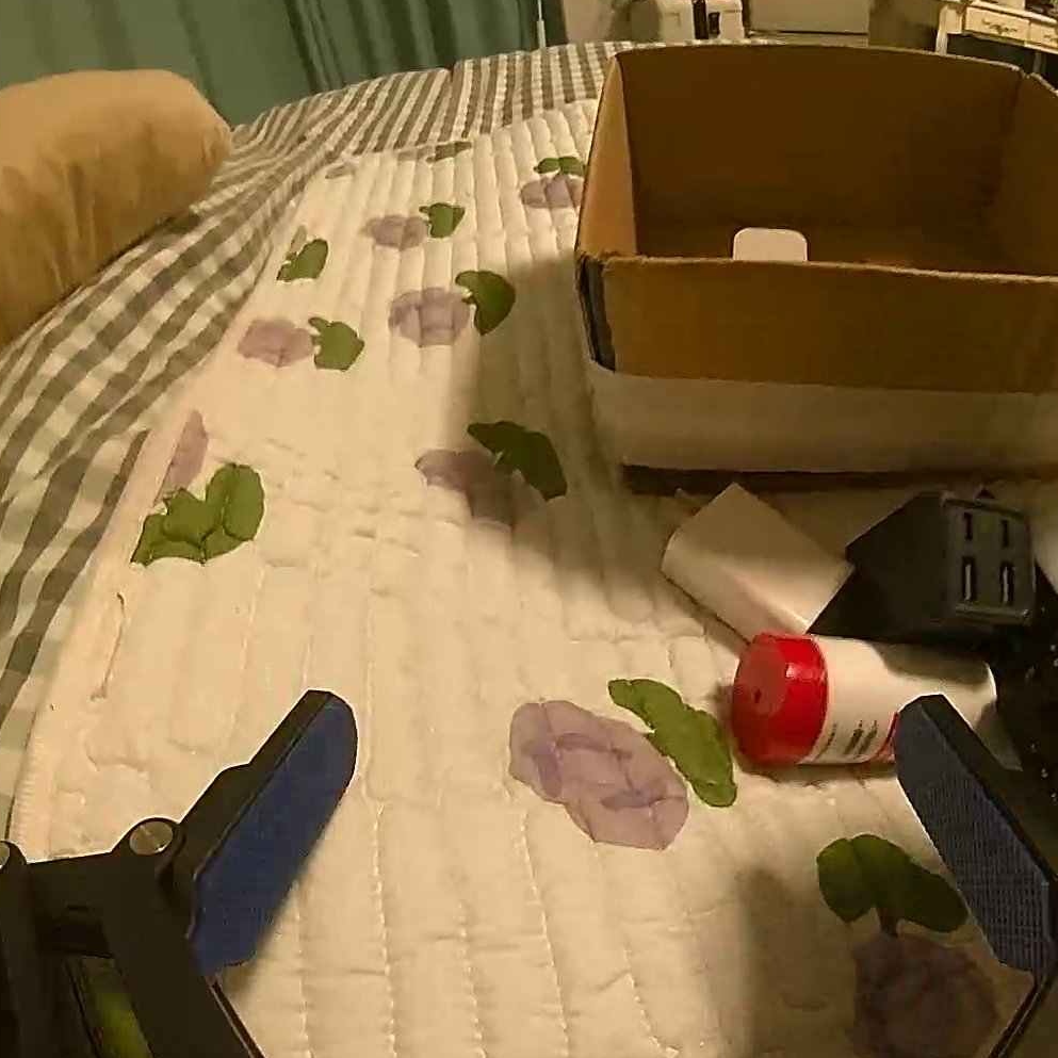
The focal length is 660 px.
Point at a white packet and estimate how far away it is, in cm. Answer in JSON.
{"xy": [757, 572], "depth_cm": 20.4}
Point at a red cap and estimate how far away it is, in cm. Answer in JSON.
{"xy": [810, 711], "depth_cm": 15.9}
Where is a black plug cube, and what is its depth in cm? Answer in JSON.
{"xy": [948, 572], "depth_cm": 16.0}
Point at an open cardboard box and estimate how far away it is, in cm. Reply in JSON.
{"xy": [863, 315], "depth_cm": 16.8}
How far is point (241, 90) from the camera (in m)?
1.309
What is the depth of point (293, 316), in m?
0.265
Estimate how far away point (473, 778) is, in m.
0.130
